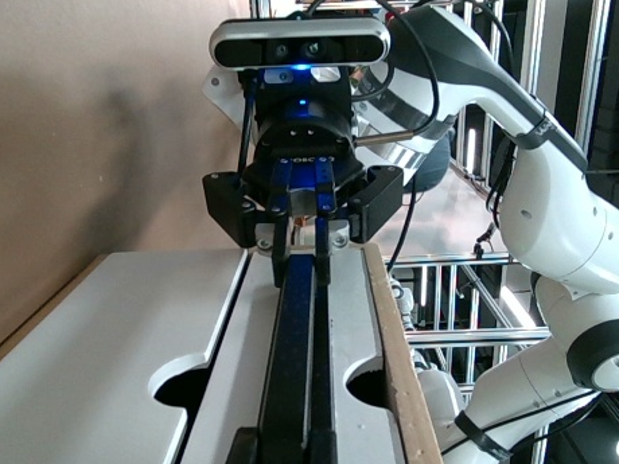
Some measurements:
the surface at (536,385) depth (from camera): 731 millimeters
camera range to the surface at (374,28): 330 millimeters
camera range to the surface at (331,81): 369 millimeters
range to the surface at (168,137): 583 millimeters
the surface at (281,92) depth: 370 millimeters
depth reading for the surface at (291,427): 150 millimeters
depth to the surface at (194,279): 332 millimeters
